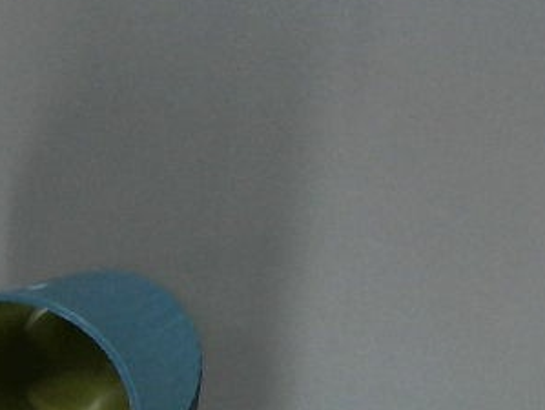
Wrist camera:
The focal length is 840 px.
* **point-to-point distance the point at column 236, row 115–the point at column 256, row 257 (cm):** 5.8
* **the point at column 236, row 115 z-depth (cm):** 35.0
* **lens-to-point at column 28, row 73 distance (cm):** 36.1
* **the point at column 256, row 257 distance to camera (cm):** 35.0
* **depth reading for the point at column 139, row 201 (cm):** 35.7
